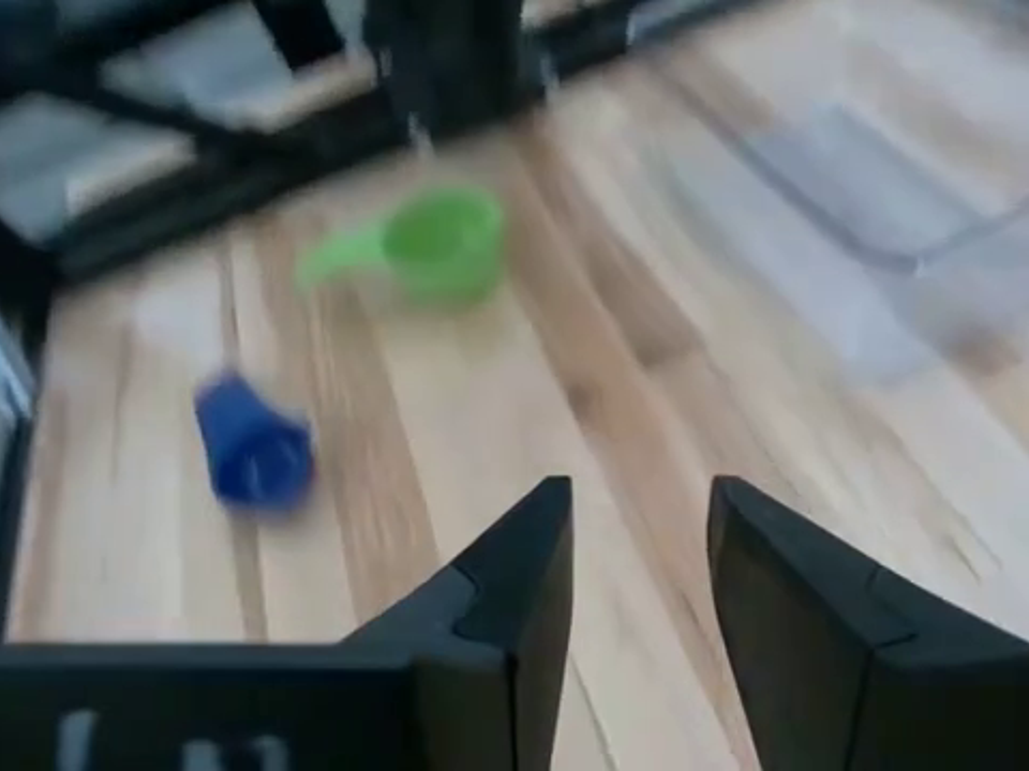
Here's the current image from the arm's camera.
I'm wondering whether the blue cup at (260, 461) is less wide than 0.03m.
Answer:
no
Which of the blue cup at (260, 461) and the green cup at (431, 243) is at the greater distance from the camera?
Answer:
The farther one is the green cup.
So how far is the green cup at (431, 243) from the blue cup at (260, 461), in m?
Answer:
They're about 0.171m apart.
